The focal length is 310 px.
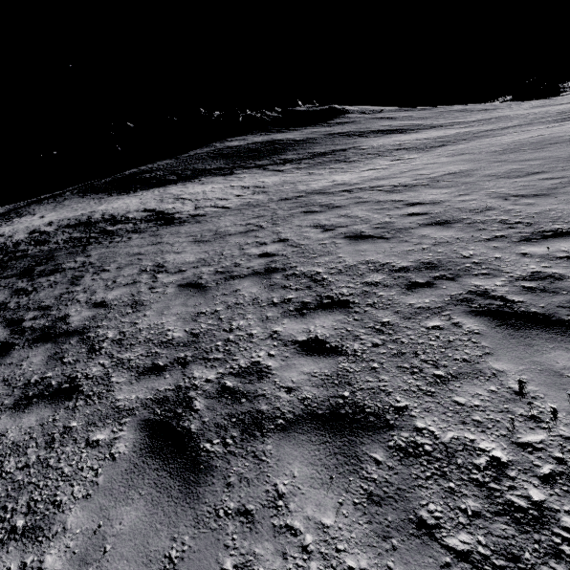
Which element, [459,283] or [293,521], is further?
[459,283]

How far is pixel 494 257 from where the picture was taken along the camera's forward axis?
16.4 feet

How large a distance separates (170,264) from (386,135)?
38949 millimetres

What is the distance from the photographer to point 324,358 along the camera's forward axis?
3712 millimetres

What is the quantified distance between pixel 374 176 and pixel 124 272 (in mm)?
12762

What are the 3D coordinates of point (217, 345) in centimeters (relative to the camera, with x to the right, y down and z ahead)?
(-99, 89, 447)

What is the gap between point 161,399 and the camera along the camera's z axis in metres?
3.71

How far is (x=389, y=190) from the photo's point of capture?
1166cm

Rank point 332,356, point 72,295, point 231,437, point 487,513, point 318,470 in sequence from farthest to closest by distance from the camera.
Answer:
point 72,295 > point 332,356 > point 231,437 > point 318,470 > point 487,513

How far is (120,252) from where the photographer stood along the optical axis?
38.3 feet

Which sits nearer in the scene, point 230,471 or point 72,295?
point 230,471

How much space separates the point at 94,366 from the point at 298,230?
6.16 meters

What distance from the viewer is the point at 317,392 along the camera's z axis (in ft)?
10.7

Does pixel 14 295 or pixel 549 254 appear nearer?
pixel 549 254

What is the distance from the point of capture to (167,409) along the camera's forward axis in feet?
11.6

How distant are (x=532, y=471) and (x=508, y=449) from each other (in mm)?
177

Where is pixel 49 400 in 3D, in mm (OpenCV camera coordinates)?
(-3320, 1619, 4261)

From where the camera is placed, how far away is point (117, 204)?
25256 mm

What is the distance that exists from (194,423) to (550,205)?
817 cm

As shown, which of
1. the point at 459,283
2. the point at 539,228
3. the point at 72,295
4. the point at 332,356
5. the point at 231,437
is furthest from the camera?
the point at 72,295

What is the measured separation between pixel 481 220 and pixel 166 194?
78.9ft

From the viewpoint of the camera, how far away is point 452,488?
7.20 feet

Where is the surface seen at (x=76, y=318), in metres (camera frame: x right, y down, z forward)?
(-4.69, 0.76, 6.79)
